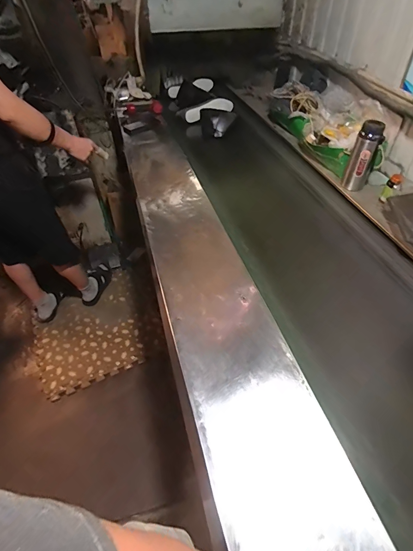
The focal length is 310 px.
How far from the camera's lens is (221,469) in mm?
521

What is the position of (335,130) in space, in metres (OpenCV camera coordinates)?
(0.492, -0.554, 1.147)

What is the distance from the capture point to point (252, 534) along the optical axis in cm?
47.8

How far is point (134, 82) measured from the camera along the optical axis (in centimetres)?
173.5

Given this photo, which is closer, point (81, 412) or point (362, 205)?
point (362, 205)

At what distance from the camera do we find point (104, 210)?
187.6 cm

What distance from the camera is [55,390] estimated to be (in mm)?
1419

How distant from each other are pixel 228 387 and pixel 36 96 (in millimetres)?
1742

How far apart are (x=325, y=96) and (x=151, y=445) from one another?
1.603 m

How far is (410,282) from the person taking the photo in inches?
32.10

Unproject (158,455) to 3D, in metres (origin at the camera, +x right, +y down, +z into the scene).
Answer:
(-0.178, 0.667, 1.218)

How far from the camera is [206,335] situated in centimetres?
67.9

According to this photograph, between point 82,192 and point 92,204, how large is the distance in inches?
3.77

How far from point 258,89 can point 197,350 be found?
1793mm

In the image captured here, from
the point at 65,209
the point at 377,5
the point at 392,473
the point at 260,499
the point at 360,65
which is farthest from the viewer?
the point at 65,209

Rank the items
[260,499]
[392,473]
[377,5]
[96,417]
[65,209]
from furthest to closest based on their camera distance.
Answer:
[65,209]
[96,417]
[377,5]
[392,473]
[260,499]

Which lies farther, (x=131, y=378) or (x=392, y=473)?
(x=131, y=378)

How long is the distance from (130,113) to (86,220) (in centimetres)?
64.6

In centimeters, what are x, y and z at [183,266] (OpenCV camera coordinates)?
(-6.0, -2.5, 81.1)

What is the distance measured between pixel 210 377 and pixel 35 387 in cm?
113.8

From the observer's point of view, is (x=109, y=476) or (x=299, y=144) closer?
(x=109, y=476)

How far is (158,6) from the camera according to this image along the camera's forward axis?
1.239 meters

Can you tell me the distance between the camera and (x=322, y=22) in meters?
1.307
